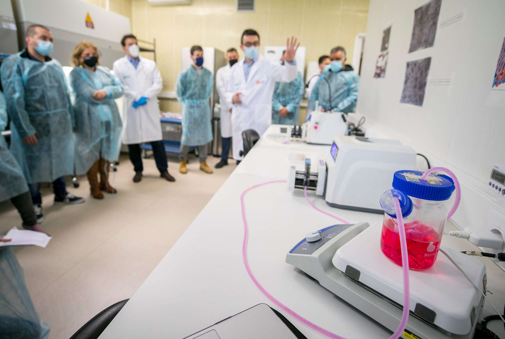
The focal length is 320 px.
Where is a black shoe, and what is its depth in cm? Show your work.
Pixel: (68, 199)
Edge pixels: (54, 199), (85, 200)
Apparent size = √((85 - 54)² + (200 - 199)²) = 31 px
True size ≈ 27.7 cm
Distance from the camera = focal length · true size / apparent size = 320 · 27.7 / 31 = 285.9 cm
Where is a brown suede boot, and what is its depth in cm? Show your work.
Pixel: (94, 181)
Edge pixels: (93, 164), (96, 198)
Apparent size = √((96 - 93)² + (198 - 164)²) = 34 px
True size ≈ 32.2 cm
Distance from the camera = focal length · true size / apparent size = 320 · 32.2 / 34 = 303.1 cm
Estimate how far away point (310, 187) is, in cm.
130.5
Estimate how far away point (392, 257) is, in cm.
73.8
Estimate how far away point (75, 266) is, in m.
1.932
